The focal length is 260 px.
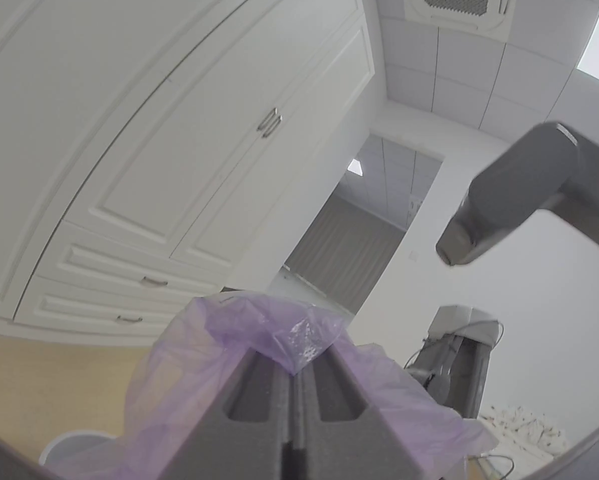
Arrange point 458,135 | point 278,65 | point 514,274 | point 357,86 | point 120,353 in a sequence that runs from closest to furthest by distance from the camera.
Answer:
1. point 278,65
2. point 120,353
3. point 357,86
4. point 514,274
5. point 458,135

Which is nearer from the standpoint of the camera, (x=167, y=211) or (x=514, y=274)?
(x=167, y=211)

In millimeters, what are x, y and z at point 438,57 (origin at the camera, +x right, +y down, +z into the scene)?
(1319, -1612, 1836)

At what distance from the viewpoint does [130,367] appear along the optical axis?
0.846 m

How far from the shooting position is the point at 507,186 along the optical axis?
11.0 centimetres

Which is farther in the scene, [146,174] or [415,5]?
[415,5]

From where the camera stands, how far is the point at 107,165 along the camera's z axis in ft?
1.722

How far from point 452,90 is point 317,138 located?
1.989 m

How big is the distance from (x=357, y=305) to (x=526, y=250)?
453.8 centimetres

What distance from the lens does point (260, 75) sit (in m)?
0.715

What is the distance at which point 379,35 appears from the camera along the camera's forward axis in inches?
77.64

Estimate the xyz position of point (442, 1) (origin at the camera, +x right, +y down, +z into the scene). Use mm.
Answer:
(1119, -1719, 1281)

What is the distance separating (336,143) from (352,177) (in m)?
3.483

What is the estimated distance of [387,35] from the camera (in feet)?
6.385

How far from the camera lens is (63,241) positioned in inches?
20.70

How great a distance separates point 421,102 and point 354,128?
900 mm

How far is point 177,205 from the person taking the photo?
0.768 metres

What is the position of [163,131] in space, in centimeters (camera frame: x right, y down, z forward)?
(-36.1, -27.4, 59.1)

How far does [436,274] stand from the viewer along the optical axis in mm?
2277

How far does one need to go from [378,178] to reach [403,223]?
6.054 feet

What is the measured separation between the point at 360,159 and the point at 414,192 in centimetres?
119.6

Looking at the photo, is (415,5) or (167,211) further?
(415,5)

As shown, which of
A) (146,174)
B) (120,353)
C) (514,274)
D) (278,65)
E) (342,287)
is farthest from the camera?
(342,287)
